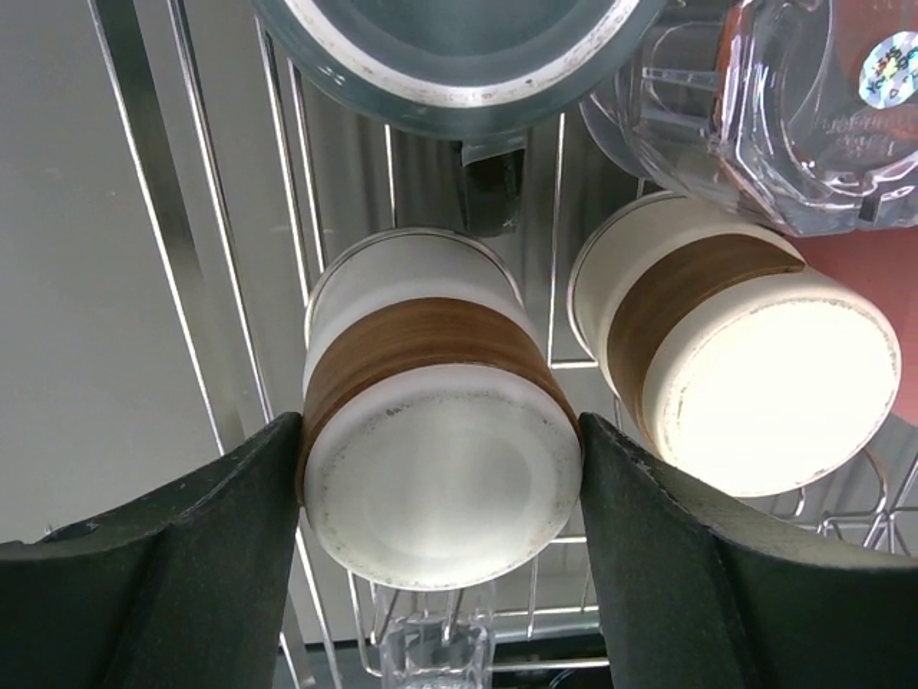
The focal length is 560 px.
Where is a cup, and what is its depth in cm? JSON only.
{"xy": [438, 477], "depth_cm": 11.9}
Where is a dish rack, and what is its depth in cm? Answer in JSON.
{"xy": [871, 513], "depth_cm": 32.9}
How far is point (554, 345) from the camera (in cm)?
26.4
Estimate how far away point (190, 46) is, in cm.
19.7
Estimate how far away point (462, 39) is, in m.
0.099
